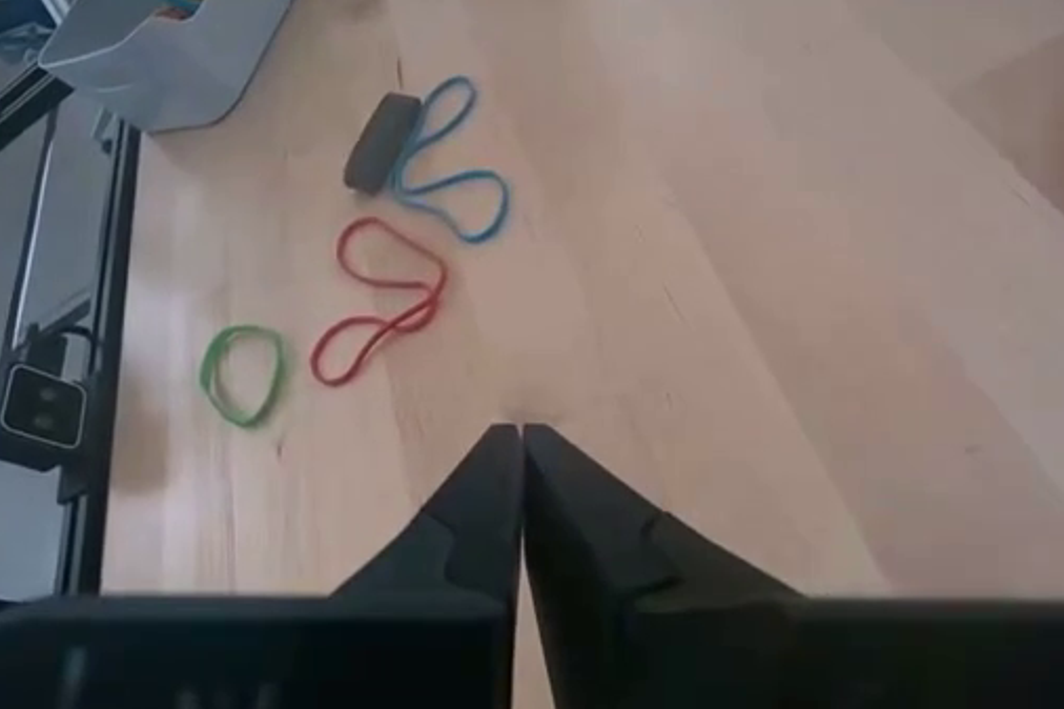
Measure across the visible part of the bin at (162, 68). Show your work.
Real span ≈ 16.2 cm
Opposite edges: (43, 52), (261, 52)
Span in pixels = 261 − 43 = 218 px
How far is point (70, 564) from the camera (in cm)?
35.2
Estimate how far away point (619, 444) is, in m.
0.239
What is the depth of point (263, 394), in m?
0.341
